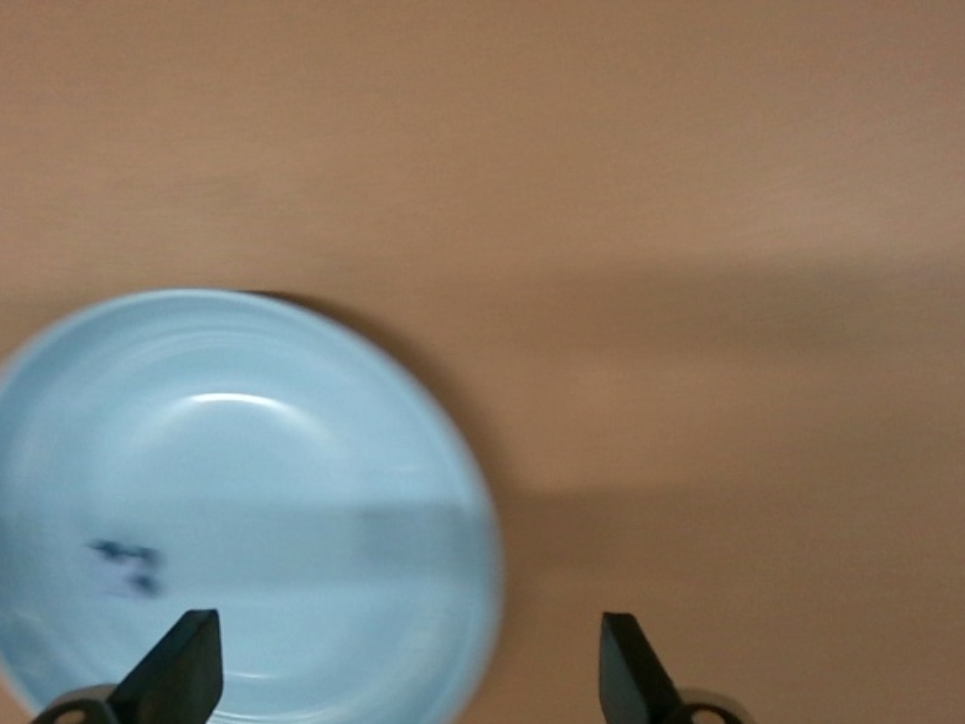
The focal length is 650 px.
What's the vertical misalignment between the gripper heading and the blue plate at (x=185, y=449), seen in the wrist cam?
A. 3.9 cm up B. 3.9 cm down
A
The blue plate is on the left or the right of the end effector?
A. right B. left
B
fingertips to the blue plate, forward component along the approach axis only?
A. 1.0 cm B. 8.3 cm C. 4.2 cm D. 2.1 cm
B
